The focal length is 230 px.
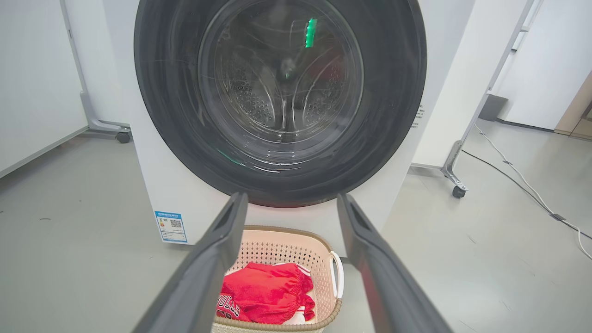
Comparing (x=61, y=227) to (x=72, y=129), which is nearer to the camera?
(x=61, y=227)

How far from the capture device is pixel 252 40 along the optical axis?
1.311 ft

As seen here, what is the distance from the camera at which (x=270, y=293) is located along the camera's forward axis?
0.422m

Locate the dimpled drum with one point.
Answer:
(277, 102)

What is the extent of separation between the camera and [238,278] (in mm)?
438

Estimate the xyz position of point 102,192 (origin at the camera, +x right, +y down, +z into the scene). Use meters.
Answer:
(-0.595, 0.047, 0.671)

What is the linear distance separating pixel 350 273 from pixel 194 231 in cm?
41.4

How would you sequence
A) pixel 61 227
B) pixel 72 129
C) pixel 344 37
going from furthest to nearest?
pixel 72 129 → pixel 61 227 → pixel 344 37

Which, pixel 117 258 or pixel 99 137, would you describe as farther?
pixel 99 137

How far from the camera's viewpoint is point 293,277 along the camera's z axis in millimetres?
463

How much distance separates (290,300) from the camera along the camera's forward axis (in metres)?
0.422

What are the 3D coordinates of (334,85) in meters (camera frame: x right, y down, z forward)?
(0.069, -0.169, 0.417)

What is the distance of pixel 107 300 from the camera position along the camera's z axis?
42.0 cm

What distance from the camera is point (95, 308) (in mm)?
403

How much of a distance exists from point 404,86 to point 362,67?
76mm

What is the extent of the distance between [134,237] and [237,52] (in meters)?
0.504

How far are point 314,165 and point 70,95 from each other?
1.036 meters

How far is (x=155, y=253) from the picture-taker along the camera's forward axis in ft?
1.757
